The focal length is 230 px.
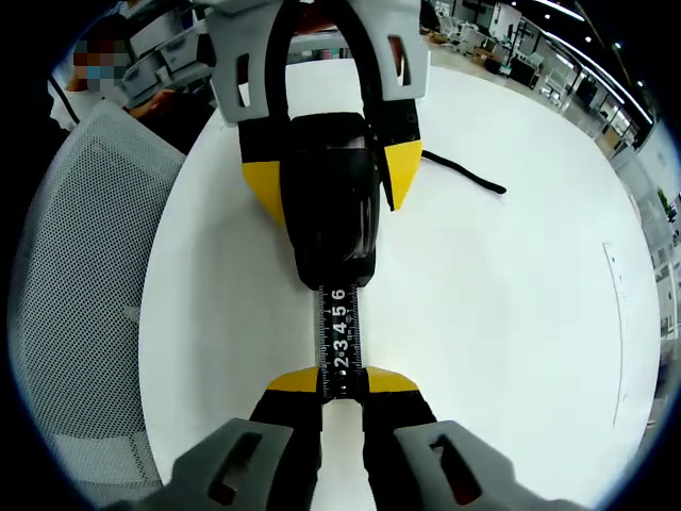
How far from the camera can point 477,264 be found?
0.495ft

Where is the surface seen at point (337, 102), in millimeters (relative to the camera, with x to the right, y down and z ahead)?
(-8, -203, 232)

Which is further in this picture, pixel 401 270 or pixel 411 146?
pixel 401 270

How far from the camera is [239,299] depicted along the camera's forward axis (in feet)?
0.471

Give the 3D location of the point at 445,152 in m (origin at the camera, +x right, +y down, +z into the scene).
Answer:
(0.104, -0.114, 0.196)

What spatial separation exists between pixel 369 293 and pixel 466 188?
0.441 feet

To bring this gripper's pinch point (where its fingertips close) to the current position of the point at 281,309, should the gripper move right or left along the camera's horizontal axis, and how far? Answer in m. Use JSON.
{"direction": "left", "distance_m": 0.045}

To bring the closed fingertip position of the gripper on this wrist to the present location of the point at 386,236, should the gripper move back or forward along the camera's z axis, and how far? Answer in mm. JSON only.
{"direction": "forward", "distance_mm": 34}

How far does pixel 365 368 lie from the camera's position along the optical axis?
10.8 cm

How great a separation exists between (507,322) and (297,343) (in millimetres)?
152

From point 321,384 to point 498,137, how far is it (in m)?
0.338

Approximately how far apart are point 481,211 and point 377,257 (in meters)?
0.108

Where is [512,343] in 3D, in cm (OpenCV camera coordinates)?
(12.7, 6.0, 12.7)

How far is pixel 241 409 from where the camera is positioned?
0.116m

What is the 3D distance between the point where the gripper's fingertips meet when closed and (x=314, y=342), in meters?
0.027

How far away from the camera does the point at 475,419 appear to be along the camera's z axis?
0.109 meters

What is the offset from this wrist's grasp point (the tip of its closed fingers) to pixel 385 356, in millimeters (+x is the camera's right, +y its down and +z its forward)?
(22, -4, 4)

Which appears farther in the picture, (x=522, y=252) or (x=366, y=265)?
(x=522, y=252)

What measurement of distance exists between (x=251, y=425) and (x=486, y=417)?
0.507ft

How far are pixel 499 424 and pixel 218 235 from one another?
267 millimetres

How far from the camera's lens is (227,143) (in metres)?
0.210

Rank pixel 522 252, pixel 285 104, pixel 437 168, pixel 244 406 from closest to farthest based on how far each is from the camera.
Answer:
pixel 285 104 < pixel 244 406 < pixel 522 252 < pixel 437 168

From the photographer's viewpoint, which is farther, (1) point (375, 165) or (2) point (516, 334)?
(2) point (516, 334)

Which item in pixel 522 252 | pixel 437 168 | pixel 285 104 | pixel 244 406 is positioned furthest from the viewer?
pixel 437 168

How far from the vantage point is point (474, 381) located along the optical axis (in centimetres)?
12.0

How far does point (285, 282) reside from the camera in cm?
14.8

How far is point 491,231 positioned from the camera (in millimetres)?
162
